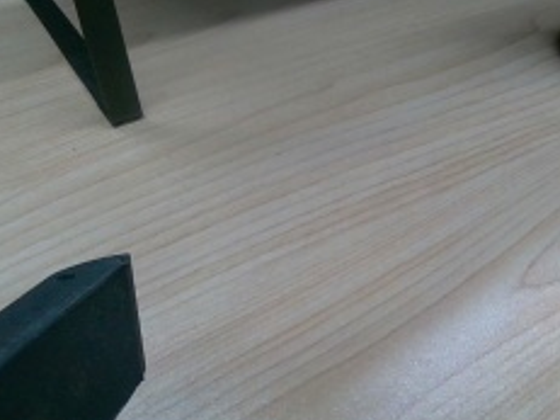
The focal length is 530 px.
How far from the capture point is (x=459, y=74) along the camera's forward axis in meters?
0.202

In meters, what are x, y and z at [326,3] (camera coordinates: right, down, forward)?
(0.022, -0.096, 0.250)

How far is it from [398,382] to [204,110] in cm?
11.9

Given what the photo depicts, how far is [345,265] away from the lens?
0.447ft

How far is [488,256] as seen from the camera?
135 millimetres

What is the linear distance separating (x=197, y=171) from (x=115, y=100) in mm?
39

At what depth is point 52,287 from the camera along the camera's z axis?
3.05 inches

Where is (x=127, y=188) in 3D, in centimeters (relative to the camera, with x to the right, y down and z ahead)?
(-4.5, -0.6, 16.3)

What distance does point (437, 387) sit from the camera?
0.110m

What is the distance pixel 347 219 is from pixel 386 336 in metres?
0.039

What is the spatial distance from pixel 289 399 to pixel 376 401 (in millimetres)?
19

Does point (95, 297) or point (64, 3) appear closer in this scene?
point (95, 297)

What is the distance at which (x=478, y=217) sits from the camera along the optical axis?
146 mm

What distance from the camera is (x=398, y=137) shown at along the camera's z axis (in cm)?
17.4

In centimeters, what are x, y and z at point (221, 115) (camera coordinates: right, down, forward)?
(-1.9, -3.2, 18.8)

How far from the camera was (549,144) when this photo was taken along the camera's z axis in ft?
0.549

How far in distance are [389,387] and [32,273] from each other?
94 mm

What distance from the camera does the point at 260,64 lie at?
0.696 ft

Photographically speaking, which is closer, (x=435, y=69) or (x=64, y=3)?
(x=435, y=69)

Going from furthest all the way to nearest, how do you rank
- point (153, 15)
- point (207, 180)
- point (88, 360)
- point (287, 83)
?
point (153, 15), point (287, 83), point (207, 180), point (88, 360)

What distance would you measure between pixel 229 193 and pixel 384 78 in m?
0.082

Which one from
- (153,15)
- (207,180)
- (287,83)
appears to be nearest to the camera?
(207,180)

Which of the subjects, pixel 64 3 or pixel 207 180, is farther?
pixel 64 3
